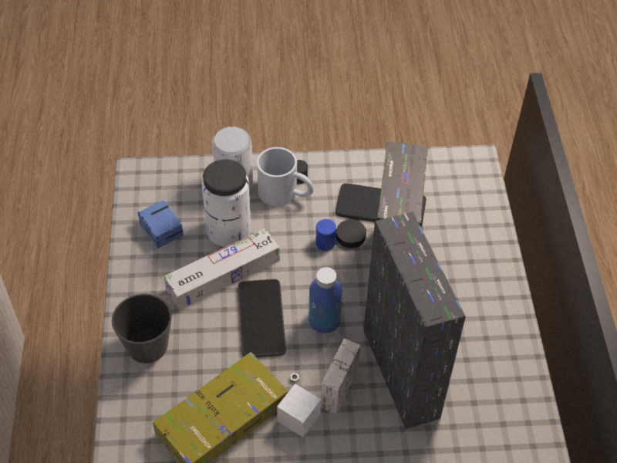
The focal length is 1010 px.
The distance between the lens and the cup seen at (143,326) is 1.60m.
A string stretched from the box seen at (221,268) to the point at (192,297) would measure 0.07m.
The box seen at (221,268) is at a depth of 1.64m.
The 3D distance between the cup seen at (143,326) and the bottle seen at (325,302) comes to 0.30m.
